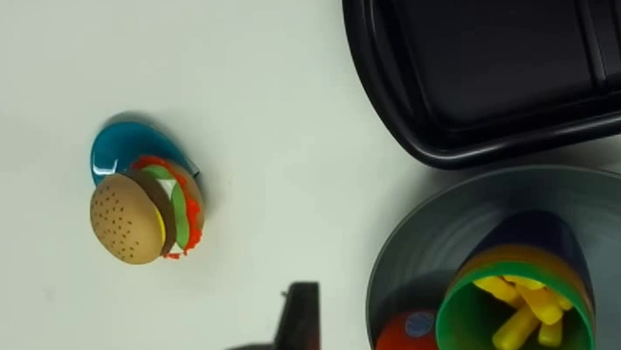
From the viewpoint of this photo, the point at x=601, y=57 is 35.7 centimetres away.
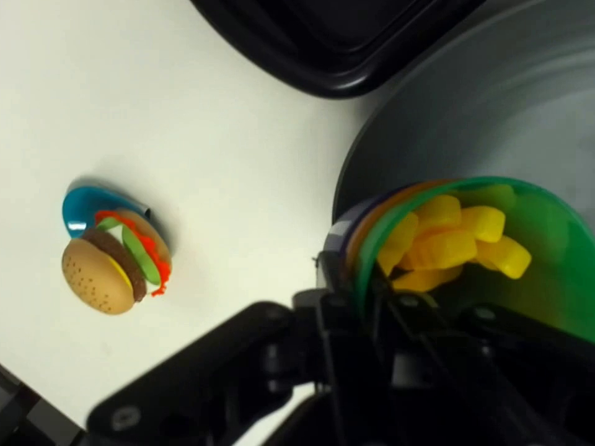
From the viewpoint of this photo, the point at x=191, y=375 is 9.5 centimetres away.
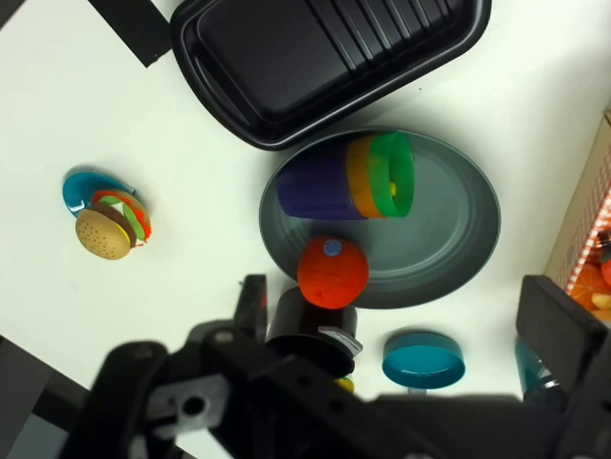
From the viewpoint of this photo, the teal pan at x=424, y=364 is 67.6 centimetres away.
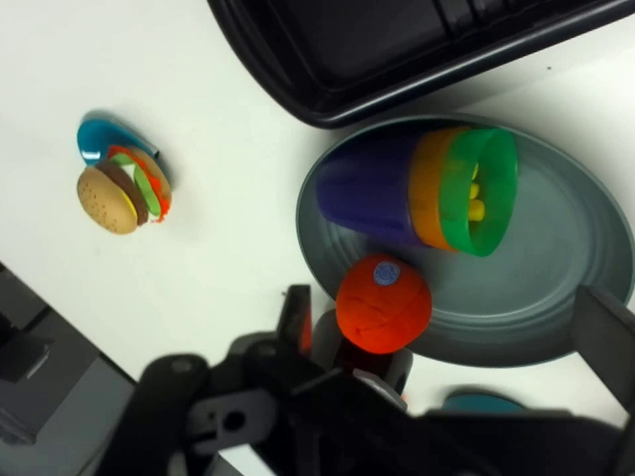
From the viewpoint of this photo, the red ball at x=383, y=305 is 38.2 centimetres away.
